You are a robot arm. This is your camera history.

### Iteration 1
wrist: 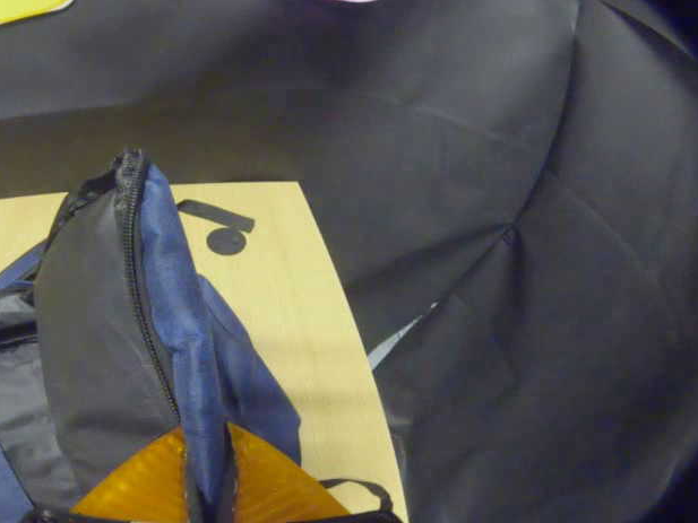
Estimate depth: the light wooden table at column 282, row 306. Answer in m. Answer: 0.458 metres
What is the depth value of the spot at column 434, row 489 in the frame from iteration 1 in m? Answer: 0.841 metres
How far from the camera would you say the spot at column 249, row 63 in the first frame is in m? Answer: 0.415 metres

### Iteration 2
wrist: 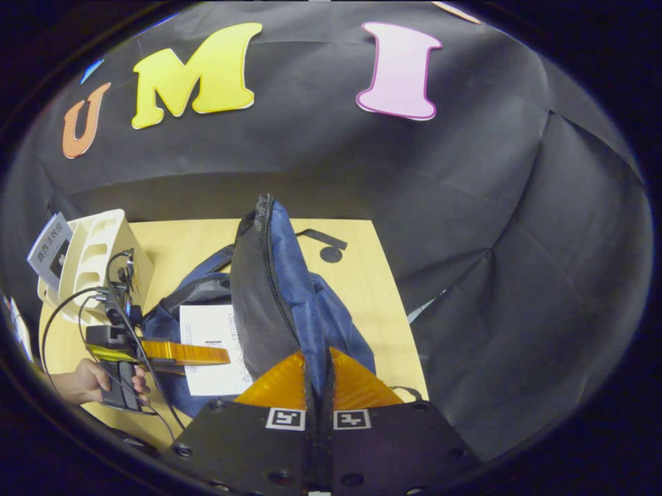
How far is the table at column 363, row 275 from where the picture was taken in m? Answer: 0.533 metres

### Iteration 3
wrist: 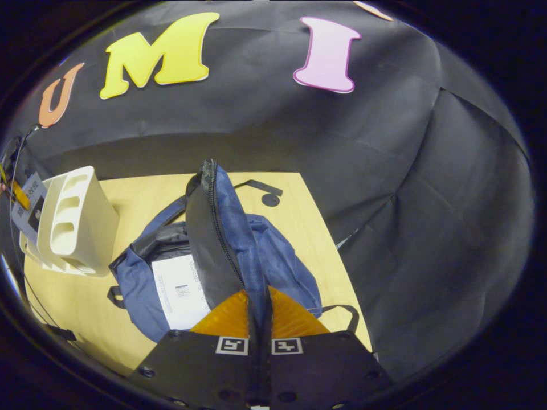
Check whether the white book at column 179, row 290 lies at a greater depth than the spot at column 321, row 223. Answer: no

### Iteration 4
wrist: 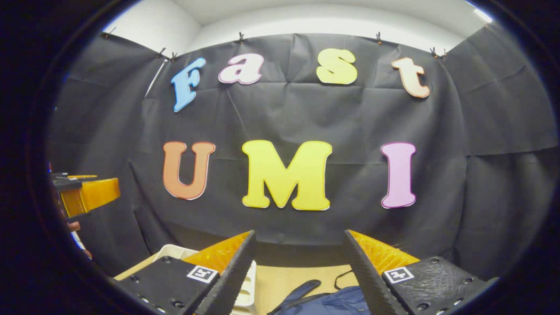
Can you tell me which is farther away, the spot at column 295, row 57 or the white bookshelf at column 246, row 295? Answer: the spot at column 295, row 57
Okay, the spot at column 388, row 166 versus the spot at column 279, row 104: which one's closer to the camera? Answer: the spot at column 388, row 166
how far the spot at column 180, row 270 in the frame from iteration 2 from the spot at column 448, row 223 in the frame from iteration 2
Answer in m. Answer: 0.752 metres
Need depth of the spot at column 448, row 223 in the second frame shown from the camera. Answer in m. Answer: 0.619 metres
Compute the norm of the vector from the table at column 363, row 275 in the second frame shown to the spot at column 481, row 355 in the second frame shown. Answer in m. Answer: 0.634 metres
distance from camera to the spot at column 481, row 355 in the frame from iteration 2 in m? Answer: 0.627 metres
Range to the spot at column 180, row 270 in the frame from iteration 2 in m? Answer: 0.469 metres
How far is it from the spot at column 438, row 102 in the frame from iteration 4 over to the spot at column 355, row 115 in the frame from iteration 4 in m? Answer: 0.489 metres
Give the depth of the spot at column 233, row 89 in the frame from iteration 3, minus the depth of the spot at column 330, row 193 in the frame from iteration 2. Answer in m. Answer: -0.195 metres
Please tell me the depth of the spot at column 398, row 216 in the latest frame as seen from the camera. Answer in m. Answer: 0.563 metres
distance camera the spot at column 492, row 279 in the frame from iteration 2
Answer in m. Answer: 0.638 metres
